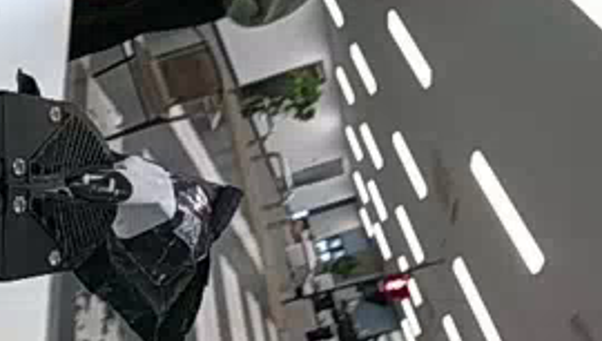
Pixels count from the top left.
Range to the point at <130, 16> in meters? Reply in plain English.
The range from the camera to the point at <130, 16> is 1.95 m.

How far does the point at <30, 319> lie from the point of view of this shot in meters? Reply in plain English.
The z-distance from the camera to the point at <30, 319> is 0.42 m.

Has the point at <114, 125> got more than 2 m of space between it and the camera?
Yes.

